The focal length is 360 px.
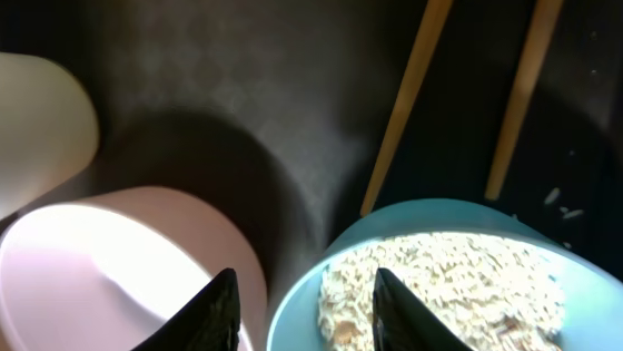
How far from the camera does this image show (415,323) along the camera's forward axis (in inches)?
2.60

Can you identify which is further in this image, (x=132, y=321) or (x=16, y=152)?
(x=132, y=321)

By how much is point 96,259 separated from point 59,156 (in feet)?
0.227

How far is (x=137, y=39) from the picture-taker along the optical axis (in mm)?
148

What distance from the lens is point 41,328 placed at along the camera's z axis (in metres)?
0.163

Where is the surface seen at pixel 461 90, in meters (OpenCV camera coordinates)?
(0.052, -0.030, 0.127)

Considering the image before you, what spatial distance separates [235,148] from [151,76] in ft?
0.156

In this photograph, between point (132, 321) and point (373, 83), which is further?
point (132, 321)

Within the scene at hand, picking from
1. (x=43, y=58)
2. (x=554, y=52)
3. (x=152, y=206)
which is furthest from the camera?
(x=43, y=58)

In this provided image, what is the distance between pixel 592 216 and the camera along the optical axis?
131mm

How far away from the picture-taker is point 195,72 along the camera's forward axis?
14.7 centimetres

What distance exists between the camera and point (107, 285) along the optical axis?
19.1cm

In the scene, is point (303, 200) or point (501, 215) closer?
point (501, 215)

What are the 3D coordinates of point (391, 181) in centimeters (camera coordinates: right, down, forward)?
(3.1, 0.2, 14.4)

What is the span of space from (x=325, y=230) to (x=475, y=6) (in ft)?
0.331

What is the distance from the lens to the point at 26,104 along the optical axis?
0.128 metres

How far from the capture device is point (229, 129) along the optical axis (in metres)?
0.152

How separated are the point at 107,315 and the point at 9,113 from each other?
0.118 meters

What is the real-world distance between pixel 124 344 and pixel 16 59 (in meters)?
0.149

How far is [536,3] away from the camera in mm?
113

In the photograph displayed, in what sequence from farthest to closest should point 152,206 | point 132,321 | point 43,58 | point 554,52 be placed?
point 132,321, point 43,58, point 152,206, point 554,52

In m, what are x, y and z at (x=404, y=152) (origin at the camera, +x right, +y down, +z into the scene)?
(0.035, -0.009, 0.138)

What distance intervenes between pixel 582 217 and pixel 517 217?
0.068ft
